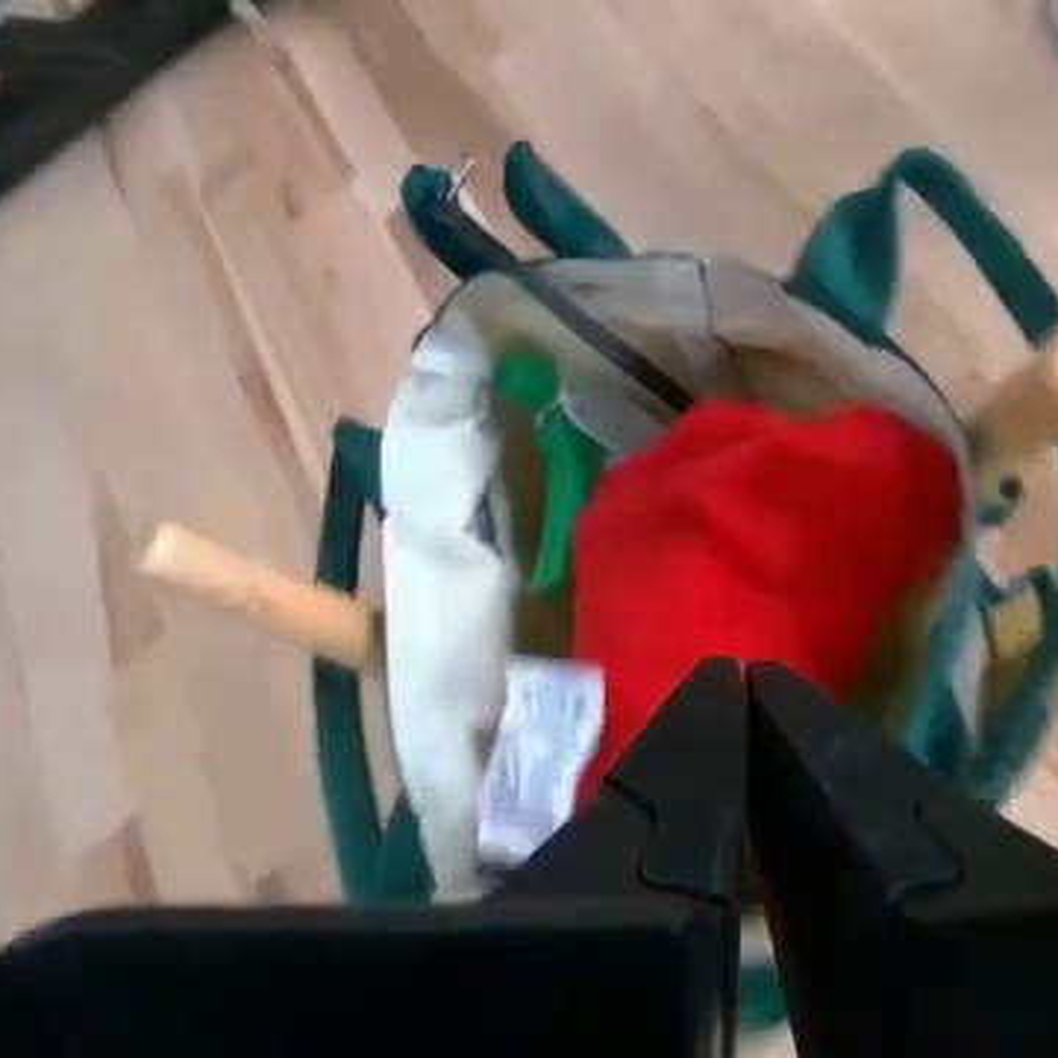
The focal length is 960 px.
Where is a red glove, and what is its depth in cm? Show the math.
Location: (753, 545)
Endpoints: (574, 602), (915, 602)
Span in pixels = 915 - 574 = 341 px
Physical span ≈ 7.6 cm
Depth = focal length * physical span / span in pixels = 960 * 7.6 / 341 = 21.4 cm
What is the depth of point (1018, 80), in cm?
38.4
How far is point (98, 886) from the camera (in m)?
0.404
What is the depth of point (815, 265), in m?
0.207
